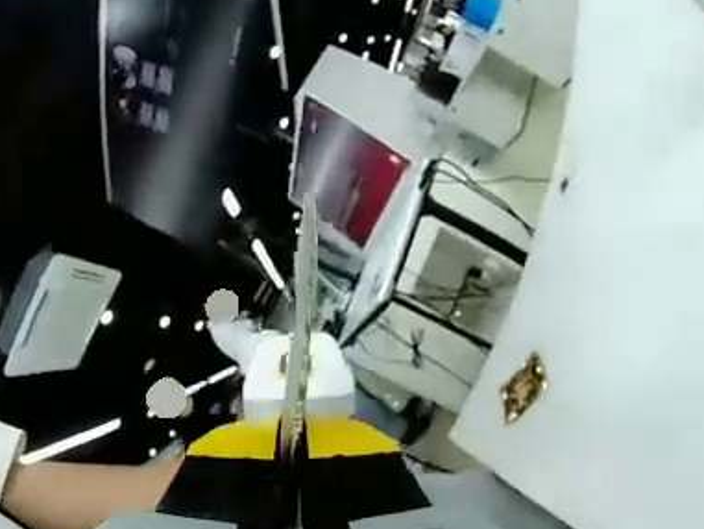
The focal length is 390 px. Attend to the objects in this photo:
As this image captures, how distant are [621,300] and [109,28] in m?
0.890

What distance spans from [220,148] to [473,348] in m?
1.544

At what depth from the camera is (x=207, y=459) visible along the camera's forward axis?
79 mm

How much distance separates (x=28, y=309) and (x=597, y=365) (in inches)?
105.51

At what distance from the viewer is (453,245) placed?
6.923ft

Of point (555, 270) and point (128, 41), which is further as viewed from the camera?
point (128, 41)

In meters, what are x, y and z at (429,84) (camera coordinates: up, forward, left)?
(1.737, 3.496, -0.809)

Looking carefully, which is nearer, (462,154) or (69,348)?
(69,348)

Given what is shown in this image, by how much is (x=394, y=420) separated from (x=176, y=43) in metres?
2.287

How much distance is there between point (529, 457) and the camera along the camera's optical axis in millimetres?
289

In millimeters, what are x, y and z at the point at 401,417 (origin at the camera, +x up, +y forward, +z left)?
(-957, 2329, -336)

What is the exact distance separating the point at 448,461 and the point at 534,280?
64.68 inches

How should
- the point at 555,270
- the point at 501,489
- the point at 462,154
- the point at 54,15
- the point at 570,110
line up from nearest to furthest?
1. the point at 501,489
2. the point at 555,270
3. the point at 570,110
4. the point at 54,15
5. the point at 462,154

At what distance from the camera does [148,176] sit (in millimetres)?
793

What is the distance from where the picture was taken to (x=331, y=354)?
0.264m

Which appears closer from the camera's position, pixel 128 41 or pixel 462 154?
pixel 128 41

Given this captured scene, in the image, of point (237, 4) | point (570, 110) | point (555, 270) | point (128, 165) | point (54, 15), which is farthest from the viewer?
point (54, 15)

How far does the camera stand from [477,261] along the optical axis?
84.53 inches

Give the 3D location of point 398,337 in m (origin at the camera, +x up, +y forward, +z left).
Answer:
(-0.338, 1.792, -0.219)

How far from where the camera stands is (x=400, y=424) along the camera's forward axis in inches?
90.62

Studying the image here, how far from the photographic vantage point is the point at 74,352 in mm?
2460

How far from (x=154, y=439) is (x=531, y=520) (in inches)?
220.49

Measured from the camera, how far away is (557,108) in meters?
2.639
